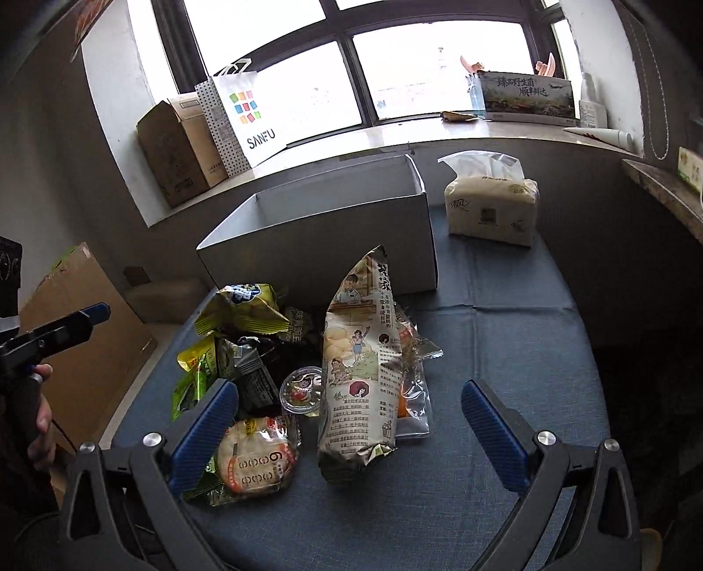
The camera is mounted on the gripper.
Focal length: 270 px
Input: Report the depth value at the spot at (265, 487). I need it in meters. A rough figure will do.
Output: 0.17
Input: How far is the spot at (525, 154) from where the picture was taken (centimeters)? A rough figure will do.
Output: 36
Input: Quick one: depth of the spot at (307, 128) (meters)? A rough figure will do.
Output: 0.97
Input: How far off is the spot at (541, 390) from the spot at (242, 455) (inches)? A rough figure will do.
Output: 10
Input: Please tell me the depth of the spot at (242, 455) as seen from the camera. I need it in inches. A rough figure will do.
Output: 8
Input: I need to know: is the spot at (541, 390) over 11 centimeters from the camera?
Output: Yes
